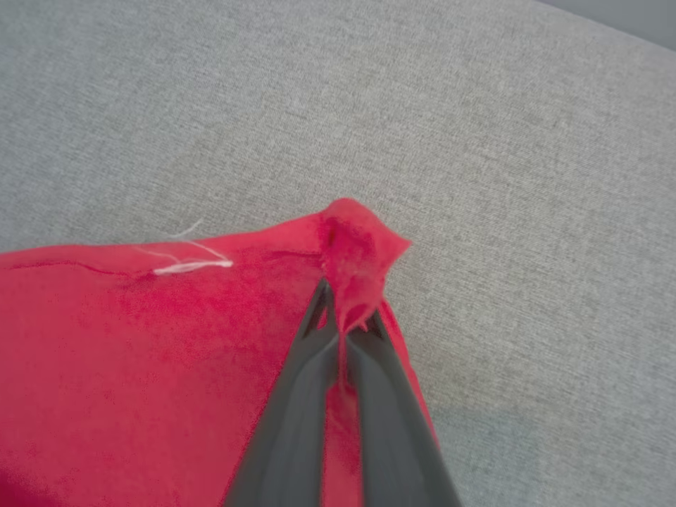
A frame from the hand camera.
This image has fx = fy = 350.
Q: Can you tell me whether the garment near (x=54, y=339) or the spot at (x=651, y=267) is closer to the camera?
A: the garment near (x=54, y=339)
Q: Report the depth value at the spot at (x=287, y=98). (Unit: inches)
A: 6.5 in
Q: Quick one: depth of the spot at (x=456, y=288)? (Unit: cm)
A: 15.4 cm
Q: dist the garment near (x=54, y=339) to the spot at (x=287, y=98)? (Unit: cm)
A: 14.2 cm
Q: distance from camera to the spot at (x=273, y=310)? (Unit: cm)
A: 13.0 cm
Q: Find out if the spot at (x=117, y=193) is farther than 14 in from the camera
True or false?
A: false
